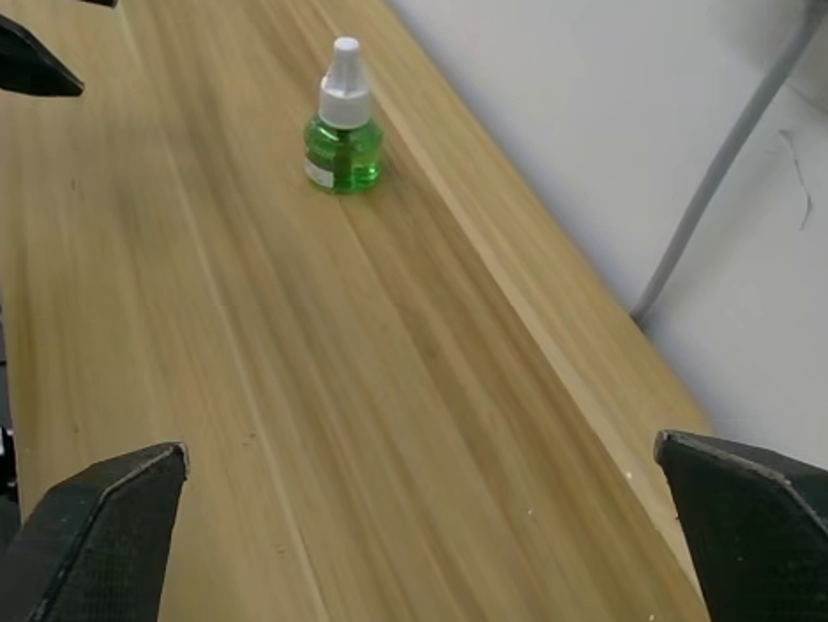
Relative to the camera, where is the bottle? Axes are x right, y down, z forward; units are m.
(-0.015, -0.139, 0.365)
